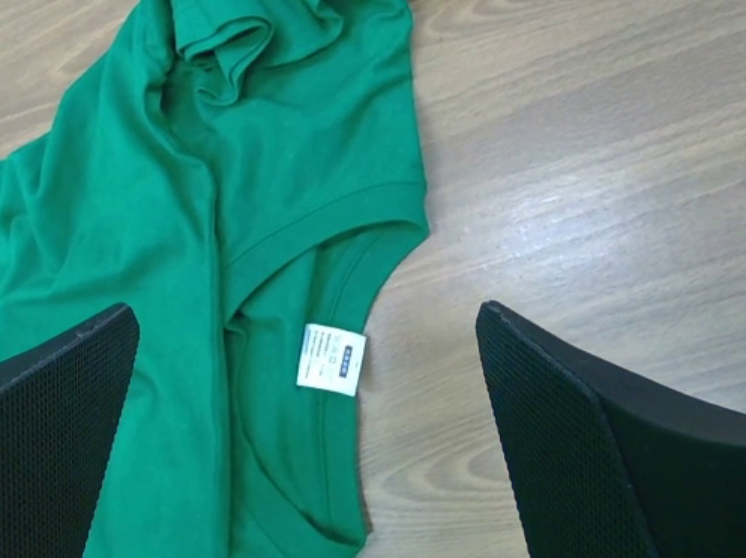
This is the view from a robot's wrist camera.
With columns numbered from the left edge, is the column shift that would bring the green cloth at 224,182 to the centre negative or positive?
Positive.
Is it true that the part of the green cloth at 224,182 is anywhere but the right half of the image?
Yes.
